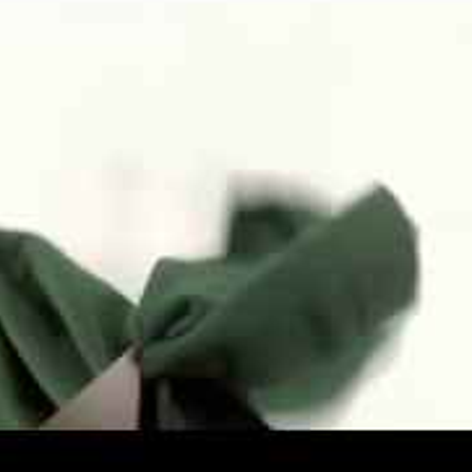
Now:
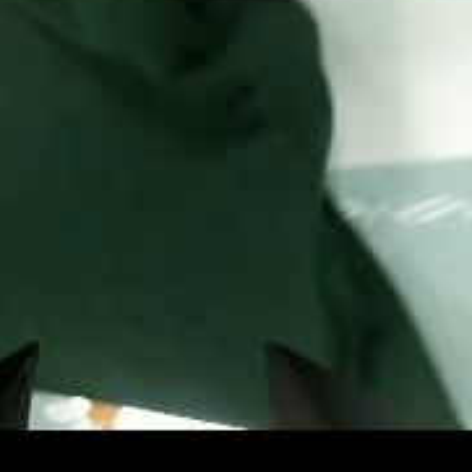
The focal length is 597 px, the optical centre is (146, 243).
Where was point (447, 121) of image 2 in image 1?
out of view
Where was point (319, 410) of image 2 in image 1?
on the gripper
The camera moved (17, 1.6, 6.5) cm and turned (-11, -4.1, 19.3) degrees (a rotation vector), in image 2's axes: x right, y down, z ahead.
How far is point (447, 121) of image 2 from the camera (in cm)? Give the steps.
In image 1: out of view, so can't triangulate
Depth by eye ≈ 21.7 cm
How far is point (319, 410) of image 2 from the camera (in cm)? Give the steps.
In image 1: it moves with the camera, so can't triangulate
Depth by eye ≈ 15.2 cm
